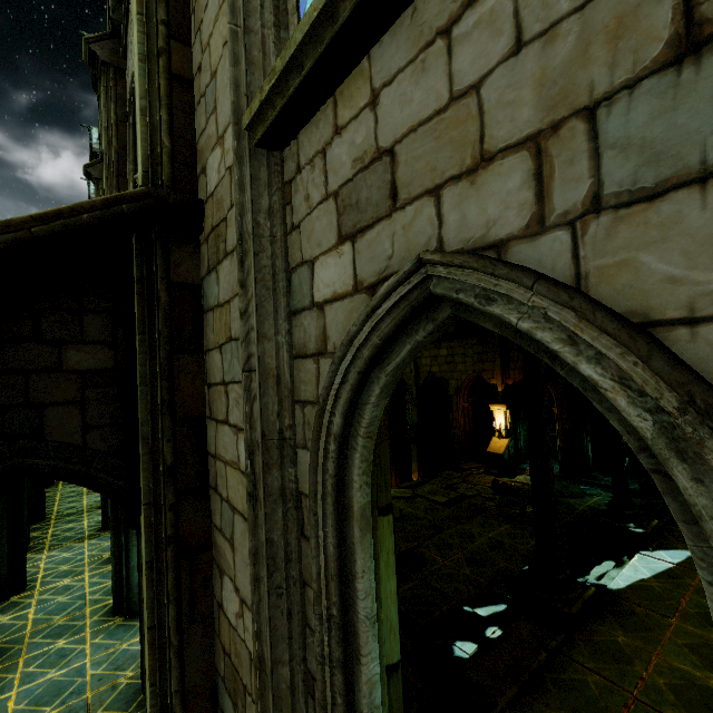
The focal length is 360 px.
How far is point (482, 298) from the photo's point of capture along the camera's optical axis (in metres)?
1.51

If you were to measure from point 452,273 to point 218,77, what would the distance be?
10.1 feet

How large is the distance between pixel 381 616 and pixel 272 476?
1319 mm

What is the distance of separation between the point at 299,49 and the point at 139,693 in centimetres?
908

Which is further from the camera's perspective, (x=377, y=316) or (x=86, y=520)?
(x=86, y=520)

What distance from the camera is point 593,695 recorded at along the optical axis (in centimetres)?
500

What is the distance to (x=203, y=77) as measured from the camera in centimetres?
353

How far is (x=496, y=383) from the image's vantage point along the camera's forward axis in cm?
1859

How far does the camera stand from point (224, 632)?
11.0 feet

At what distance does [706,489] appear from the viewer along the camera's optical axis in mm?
978

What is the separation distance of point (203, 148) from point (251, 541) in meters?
3.68

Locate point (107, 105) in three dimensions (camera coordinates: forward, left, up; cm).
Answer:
(848, 593, 598)

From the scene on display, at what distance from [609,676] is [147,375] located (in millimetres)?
7534

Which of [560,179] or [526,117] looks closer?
[560,179]

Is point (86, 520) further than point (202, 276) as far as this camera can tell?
Yes

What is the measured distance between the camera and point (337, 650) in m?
2.44

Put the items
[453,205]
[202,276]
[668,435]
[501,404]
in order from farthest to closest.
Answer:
[501,404] → [202,276] → [453,205] → [668,435]

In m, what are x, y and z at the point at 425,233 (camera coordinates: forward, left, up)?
(1.73, -0.33, 0.60)

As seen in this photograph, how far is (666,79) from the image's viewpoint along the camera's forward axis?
3.33 ft

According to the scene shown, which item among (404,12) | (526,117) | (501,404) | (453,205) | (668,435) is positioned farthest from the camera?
(501,404)

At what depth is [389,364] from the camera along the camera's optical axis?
2158mm

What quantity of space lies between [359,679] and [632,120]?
11.0ft

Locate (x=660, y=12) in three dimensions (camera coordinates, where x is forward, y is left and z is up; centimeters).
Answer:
(101, -86, 98)
